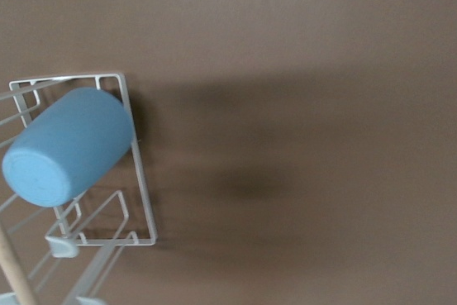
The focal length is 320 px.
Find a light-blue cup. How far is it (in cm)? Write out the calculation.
Position in the image: (81, 135)
Edges: (38, 116), (98, 180)
Apparent span = √((98 - 38)² + (180 - 116)²) = 88 px
Physical span ≈ 7.2 cm
Depth = focal length · physical span / apparent span = 320 · 7.2 / 88 = 26.2 cm
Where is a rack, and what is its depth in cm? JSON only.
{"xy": [22, 296], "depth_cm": 28.2}
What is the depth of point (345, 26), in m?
0.30
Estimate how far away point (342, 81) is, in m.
0.32
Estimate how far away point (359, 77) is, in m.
0.32
